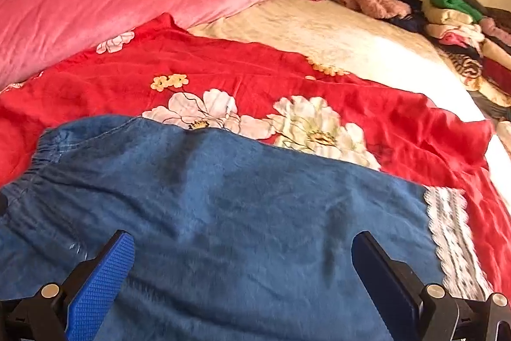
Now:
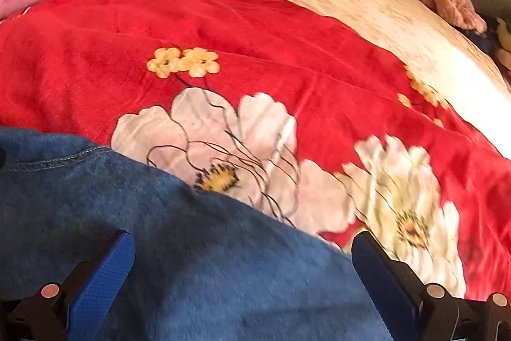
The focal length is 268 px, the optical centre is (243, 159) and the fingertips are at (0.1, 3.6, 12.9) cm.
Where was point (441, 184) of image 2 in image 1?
[341, 114]
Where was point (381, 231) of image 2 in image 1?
[294, 137]
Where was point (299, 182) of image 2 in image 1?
[241, 122]
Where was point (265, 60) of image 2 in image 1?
[212, 74]
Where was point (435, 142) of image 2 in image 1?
[328, 92]
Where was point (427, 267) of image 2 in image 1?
[336, 154]
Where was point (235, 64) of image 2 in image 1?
[197, 78]
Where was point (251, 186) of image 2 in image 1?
[215, 125]
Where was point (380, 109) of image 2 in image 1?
[285, 83]
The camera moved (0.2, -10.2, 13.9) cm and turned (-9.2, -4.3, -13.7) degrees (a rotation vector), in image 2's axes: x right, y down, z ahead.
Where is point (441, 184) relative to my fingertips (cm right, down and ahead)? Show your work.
Same point in image 1: (341, 114)
Lens distortion: too large to triangulate
Depth by eye ~ 18.9 cm
Right of the camera ~ 17.6 cm
Down from the camera ~ 2.3 cm
Offset = (right, down, depth) - fingertips = (17.6, 2.3, 18.9) - (0.1, 3.6, 12.9) = (17.5, -1.3, 6.0) cm
Between the fingers? no
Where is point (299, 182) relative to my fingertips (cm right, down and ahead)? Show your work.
Same point in image 1: (241, 122)
Lens distortion: small
Without the rotation = (241, 122) rotated by (9.2, 4.3, 13.7) degrees = (276, 80)
Shift in y = 80 - 182 = -102 px
Pixels from centre = 80 - 159 = -79 px
Depth = (focal length * move down - pixels from centre * move ahead) / shift = (268 * (-10.2) - (-79) * 13.9) / (-102) = (-2733.6 - (-1098.1)) / (-102) = -1635.5 / (-102) = 16.0 cm
Right of the camera = (x - centre x) * depth / focal length = (299 - 243) * 16.0 / 268 = 3.3 cm
Down from the camera = (y - centre y) * depth / focal length = (182 - 159) * 16.0 / 268 = 1.4 cm
Offset = (right, down, depth) - fingertips = (3.3, 1.4, 16.0) - (0.1, 3.6, 12.9) = (3.2, -2.2, 3.1) cm
Between the fingers? no
